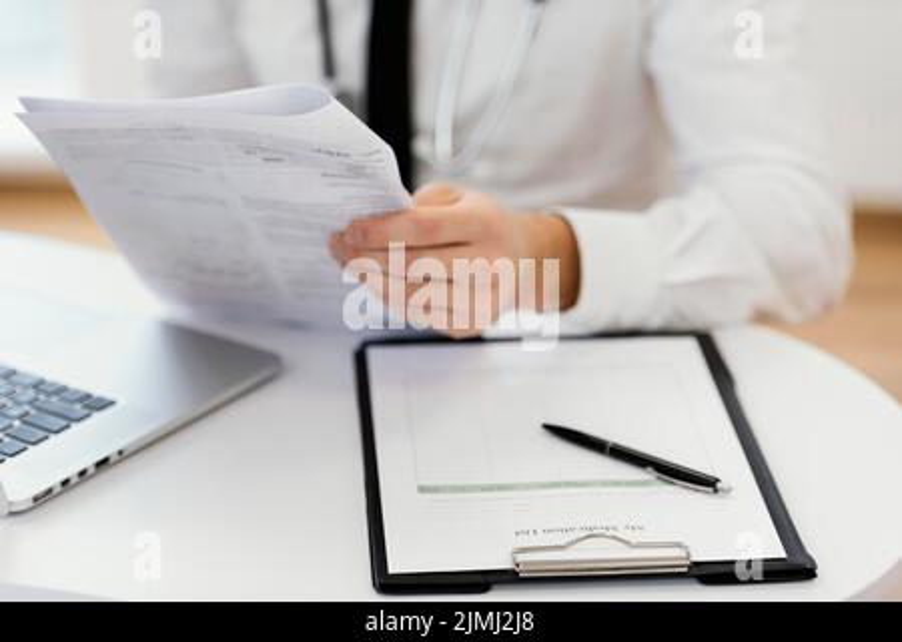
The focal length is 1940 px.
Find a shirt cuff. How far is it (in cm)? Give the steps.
Position in the image: (614, 269)
Endpoints: (614, 211), (614, 328)
Apparent size = 328 - 211 = 117 px
Real size ≈ 7.8 cm
Depth = focal length * real size / apparent size = 1940 * 7.8 / 117 = 129.3 cm
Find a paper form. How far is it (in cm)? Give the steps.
Position in the image: (544, 478)
Endpoints: (375, 442), (748, 466)
Apparent size = sqrt((748 - 375)^2 + (466 - 442)^2) = 374 px
Real size ≈ 21.9 cm
Depth = focal length * real size / apparent size = 1940 * 21.9 / 374 = 113.6 cm
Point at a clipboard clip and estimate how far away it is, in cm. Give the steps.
Position in the image: (600, 558)
Endpoints: (514, 560), (690, 556)
Apparent size = sqrt((690 - 514)^2 + (560 - 556)^2) = 176 px
Real size ≈ 9.3 cm
Depth = focal length * real size / apparent size = 1940 * 9.3 / 176 = 102.5 cm
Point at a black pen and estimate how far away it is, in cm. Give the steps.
Position in the image: (642, 460)
Endpoints: (542, 424), (728, 490)
Apparent size = sqrt((728 - 542)^2 + (490 - 424)^2) = 197 px
Real size ≈ 11.2 cm
Depth = focal length * real size / apparent size = 1940 * 11.2 / 197 = 110.3 cm
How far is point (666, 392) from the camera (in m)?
1.206
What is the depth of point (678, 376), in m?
1.228
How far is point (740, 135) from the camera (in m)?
1.416
